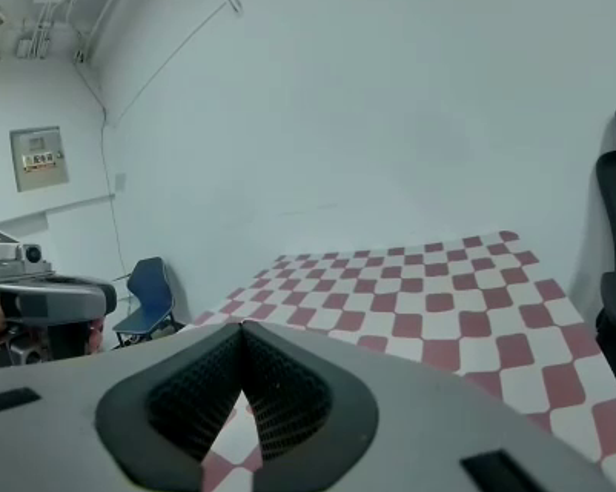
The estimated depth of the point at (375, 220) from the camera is 0.921 metres.
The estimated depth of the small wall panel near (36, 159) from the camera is 1.020 metres.
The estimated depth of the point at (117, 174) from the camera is 1.580 metres.
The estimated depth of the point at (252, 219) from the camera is 1.154 metres.
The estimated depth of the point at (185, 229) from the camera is 1.418 metres.
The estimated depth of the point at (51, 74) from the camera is 0.915 metres.
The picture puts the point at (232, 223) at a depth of 1.220 metres.
